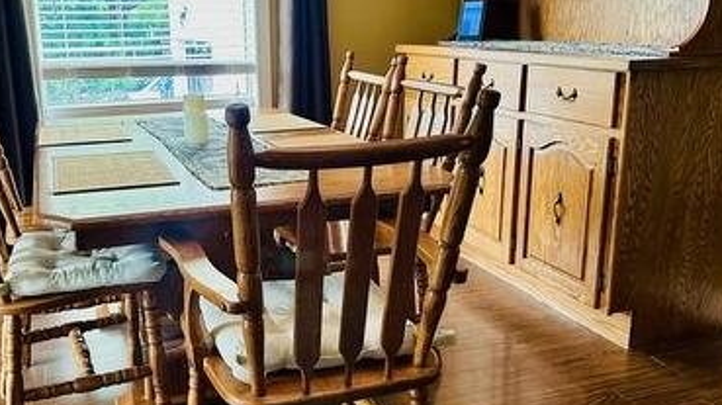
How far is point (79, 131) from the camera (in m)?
2.369
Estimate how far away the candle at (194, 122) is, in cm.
209.2
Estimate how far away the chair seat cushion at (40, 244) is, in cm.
202.0
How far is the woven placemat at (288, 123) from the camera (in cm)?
245.1
